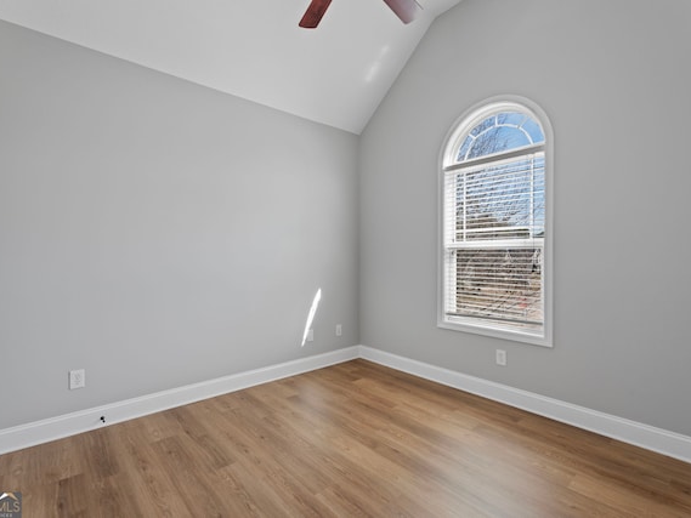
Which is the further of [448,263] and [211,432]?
[448,263]

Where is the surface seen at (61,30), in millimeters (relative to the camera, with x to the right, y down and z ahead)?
(-1913, -1537, 2310)

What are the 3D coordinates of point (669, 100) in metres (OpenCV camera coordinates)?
(2.01, -0.99, 2.27)

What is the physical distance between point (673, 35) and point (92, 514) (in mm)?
4195

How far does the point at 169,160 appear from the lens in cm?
284

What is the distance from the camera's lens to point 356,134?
4.27 meters

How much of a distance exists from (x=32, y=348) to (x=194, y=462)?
1.33m

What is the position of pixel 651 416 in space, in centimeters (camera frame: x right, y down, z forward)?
(196, 101, 234)

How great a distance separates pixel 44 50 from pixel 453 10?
3324mm

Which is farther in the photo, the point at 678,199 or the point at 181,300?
the point at 181,300

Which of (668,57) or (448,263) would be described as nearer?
(668,57)

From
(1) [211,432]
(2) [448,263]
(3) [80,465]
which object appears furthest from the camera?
(2) [448,263]

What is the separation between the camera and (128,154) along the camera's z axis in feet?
8.65

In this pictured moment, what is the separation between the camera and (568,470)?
209cm

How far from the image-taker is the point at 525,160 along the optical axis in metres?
2.97

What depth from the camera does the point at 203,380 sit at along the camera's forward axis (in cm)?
305

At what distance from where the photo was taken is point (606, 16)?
8.14 ft

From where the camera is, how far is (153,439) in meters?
2.35

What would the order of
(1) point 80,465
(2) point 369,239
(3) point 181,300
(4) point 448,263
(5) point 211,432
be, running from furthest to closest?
(2) point 369,239 → (4) point 448,263 → (3) point 181,300 → (5) point 211,432 → (1) point 80,465

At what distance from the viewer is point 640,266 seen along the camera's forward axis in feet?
7.83

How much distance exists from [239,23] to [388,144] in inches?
74.1

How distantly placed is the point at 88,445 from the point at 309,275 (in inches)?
90.3

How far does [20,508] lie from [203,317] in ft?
5.20
